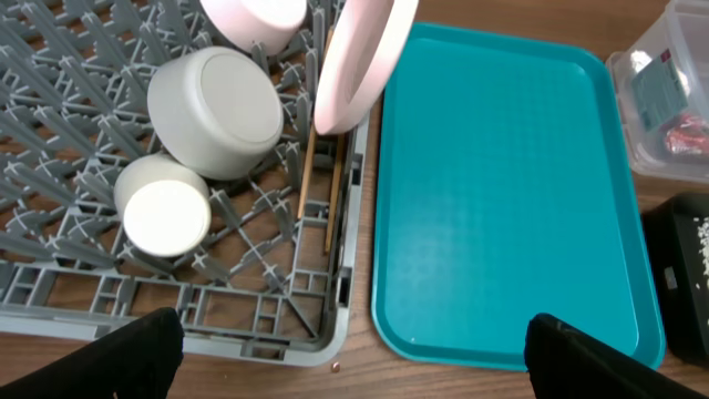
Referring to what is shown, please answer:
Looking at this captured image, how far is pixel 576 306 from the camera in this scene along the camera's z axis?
377mm

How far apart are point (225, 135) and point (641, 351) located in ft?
1.490

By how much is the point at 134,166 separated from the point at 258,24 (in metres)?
0.180

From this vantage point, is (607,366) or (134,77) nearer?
(607,366)

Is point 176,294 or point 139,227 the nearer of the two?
point 139,227

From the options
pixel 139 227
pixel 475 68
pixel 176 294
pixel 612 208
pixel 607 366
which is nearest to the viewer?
pixel 607 366

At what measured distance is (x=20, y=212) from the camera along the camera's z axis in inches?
13.21

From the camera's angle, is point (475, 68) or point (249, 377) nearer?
point (249, 377)

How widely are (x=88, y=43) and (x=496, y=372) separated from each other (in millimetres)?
571

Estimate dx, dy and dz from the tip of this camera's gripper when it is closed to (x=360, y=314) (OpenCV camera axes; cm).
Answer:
(0.6, 7.7, 25.7)

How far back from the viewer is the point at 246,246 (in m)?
0.357

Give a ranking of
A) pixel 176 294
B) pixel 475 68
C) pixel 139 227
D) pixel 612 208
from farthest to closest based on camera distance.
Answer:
1. pixel 475 68
2. pixel 612 208
3. pixel 176 294
4. pixel 139 227

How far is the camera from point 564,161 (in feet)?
1.440

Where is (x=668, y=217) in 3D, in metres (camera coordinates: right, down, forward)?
(0.342, 0.018, 0.390)

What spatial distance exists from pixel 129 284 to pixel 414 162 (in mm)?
311

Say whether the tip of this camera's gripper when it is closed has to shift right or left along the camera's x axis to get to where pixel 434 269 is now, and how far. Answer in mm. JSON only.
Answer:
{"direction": "right", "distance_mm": 83}

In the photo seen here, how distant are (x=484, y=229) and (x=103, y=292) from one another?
14.86 inches

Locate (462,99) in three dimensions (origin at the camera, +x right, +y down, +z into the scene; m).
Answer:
(0.135, -0.128, 0.453)

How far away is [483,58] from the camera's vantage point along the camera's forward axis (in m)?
0.480

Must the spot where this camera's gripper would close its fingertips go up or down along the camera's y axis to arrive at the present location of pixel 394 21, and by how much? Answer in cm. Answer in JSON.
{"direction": "up", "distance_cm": 15.5}

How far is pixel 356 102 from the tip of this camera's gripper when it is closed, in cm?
21.1

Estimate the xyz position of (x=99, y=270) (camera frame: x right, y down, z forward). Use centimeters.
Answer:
(-23.1, 6.3, 32.1)

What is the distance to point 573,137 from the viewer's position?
1.484 ft

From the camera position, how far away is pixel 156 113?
28.0cm

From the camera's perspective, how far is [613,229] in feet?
1.358

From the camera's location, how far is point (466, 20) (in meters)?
0.507

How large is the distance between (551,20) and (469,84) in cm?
19.6
